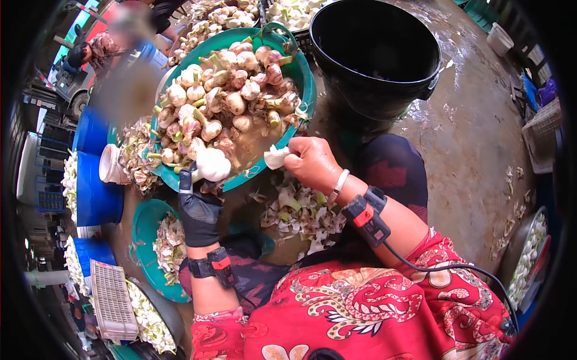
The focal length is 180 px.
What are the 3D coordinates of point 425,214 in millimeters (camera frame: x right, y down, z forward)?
(246, 74, 256)

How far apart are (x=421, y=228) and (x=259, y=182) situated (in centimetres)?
65.4

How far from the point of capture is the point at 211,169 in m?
0.275

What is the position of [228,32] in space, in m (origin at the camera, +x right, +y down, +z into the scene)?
(-0.187, -0.450, 0.438)

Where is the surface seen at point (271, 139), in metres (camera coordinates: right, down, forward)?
(-0.039, -0.084, 0.445)

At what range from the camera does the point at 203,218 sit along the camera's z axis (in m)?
0.289

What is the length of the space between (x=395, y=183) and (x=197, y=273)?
1.197 ft

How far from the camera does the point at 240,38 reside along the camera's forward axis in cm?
45.2

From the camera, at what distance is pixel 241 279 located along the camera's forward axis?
0.377 meters

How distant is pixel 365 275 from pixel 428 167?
0.679m

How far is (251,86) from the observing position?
40.4 cm

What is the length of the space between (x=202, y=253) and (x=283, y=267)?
24.9cm

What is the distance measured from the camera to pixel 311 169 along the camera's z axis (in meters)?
0.261

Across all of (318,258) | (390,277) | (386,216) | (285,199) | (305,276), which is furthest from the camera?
(285,199)

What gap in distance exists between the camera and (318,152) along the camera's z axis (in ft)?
0.864

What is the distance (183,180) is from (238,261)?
0.872ft

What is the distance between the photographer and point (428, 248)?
18.5 cm

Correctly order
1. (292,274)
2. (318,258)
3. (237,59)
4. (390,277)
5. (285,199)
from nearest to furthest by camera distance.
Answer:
(390,277)
(292,274)
(318,258)
(237,59)
(285,199)

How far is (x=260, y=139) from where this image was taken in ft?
1.478

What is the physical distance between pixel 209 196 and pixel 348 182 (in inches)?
9.69

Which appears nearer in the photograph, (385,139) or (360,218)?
(360,218)

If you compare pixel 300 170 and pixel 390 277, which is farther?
pixel 300 170

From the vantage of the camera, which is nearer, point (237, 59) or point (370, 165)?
point (370, 165)
